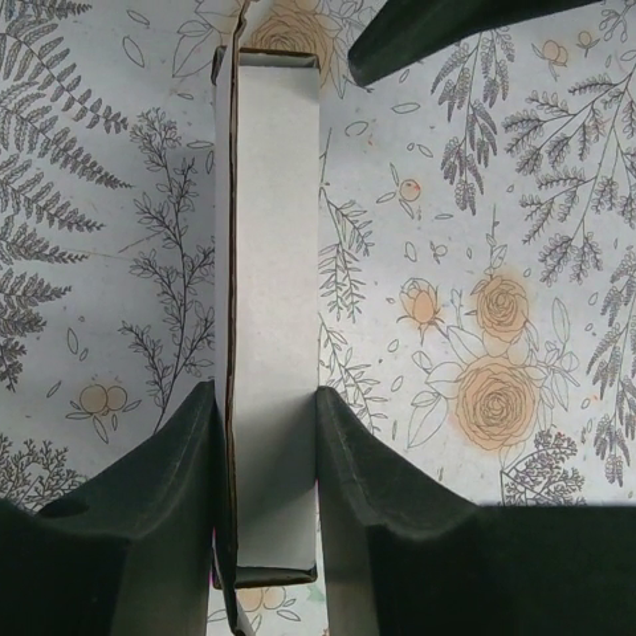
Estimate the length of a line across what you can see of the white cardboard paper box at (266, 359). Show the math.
Actual span ~ 12.4 cm
Endpoints: (266, 52), (266, 570)
Span in pixels = 570 - 52 = 518 px
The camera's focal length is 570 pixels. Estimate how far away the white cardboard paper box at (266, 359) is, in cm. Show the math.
Distance = focal length * actual span / span in pixels = 570 * 12.4 / 518 = 13.6 cm
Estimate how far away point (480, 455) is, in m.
0.243
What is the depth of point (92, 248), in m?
0.206
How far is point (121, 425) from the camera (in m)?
0.207
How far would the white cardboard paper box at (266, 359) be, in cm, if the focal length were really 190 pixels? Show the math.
Distance = focal length * actual span / span in pixels = 190 * 12.4 / 518 = 4.5 cm
